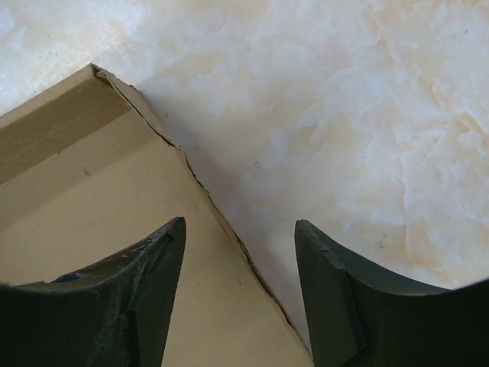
### Forward gap along the gripper's pointing direction between gripper tips and the cardboard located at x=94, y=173 (centimetres)?
4.5 cm.

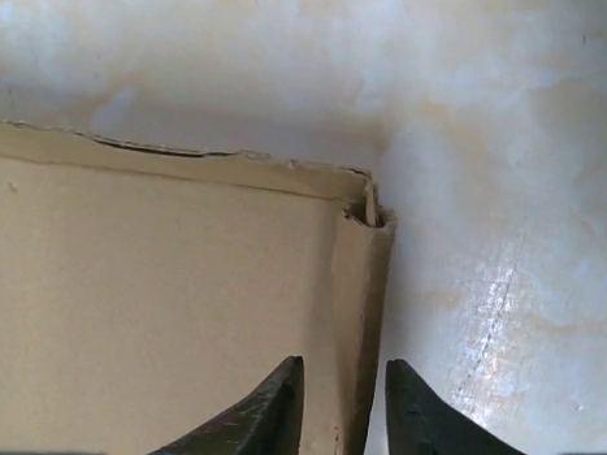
### Forward gap along the gripper's pointing direction between gripper tips and the cardboard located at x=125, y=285 (centimetres)?
3.7 cm.

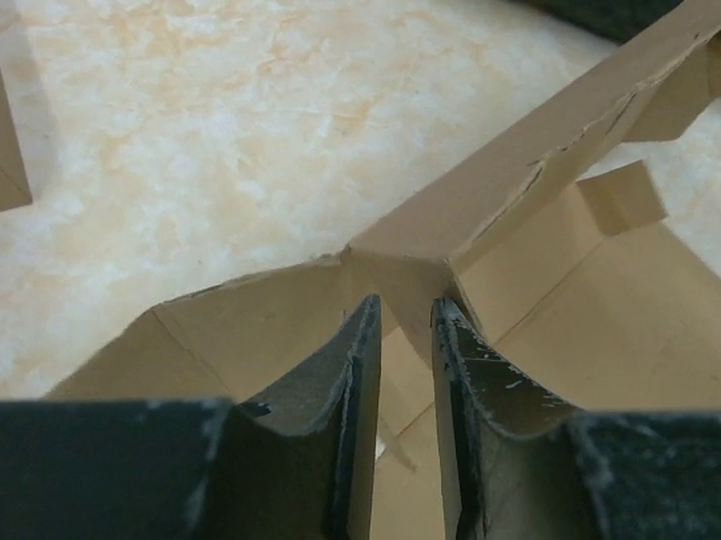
### Forward gap along the gripper's pointing direction between gripper tips and the cardboard located at x=560, y=263 (centimetres)?
18.6 cm.

